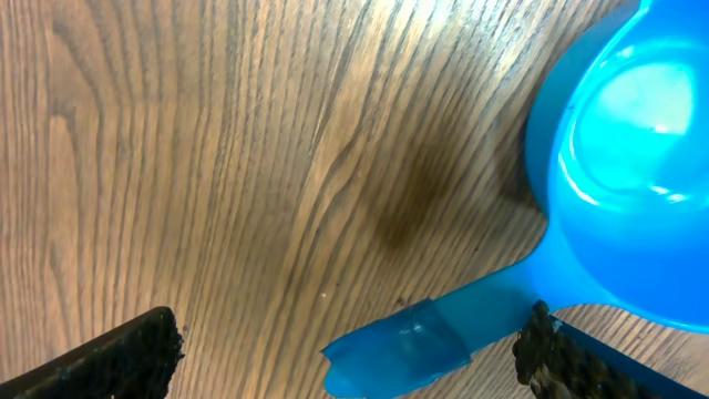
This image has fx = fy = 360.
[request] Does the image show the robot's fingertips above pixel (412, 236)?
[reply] no
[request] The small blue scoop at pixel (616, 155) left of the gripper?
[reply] no
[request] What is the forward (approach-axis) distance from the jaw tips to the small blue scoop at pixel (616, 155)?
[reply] 4.5 centimeters
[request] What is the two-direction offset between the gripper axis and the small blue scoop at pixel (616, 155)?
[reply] 8.9 centimeters right / 3.3 centimeters up
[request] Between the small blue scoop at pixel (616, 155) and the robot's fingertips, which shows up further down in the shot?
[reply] the robot's fingertips
